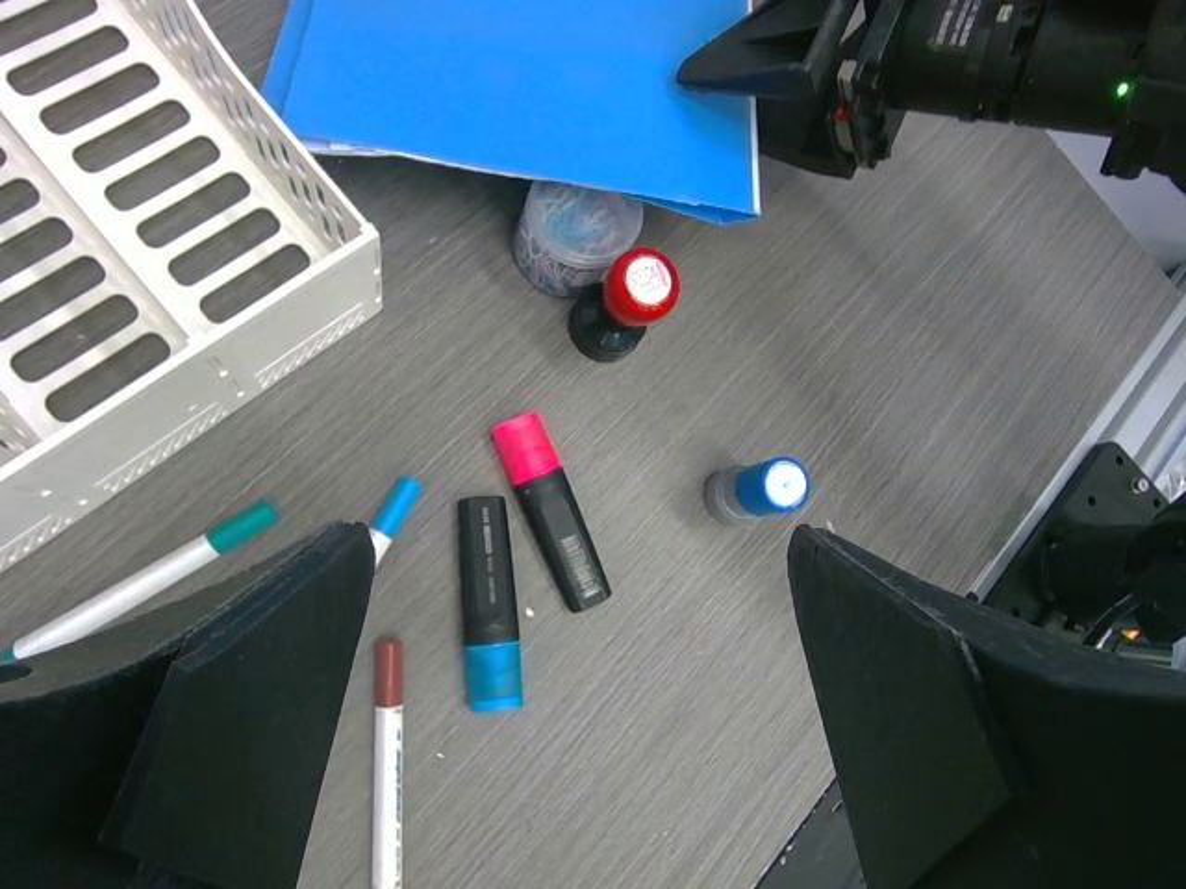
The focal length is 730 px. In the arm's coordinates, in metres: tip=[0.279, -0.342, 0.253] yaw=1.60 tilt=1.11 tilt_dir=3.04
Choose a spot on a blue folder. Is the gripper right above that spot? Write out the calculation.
Blue folder: at (558, 91)
Going straight down, the gripper lands at: (467, 578)
Error right in the picture ≈ 0.032 m
Error up in the picture ≈ 0.240 m
Picture right, in the arm's axes = (cos(yaw), sin(yaw)) = (cos(1.60), sin(1.60)) = (-0.029, 1.000)
Picture up, in the arm's axes = (-sin(yaw), cos(yaw)) = (-1.000, -0.029)
Move = error right × picture right + error up × picture up = 0.032 × (-0.029, 1.000) + 0.240 × (-1.000, -0.029) = (-0.241, 0.025) m
Goal = tip + move = (0.279, -0.342) + (-0.241, 0.025) = (0.038, -0.317) m
Distance to move = √((-0.241)² + 0.025²) = 0.242 m
Lined up (within 0.02 m)? 0.242 ≥ 0.02, so no
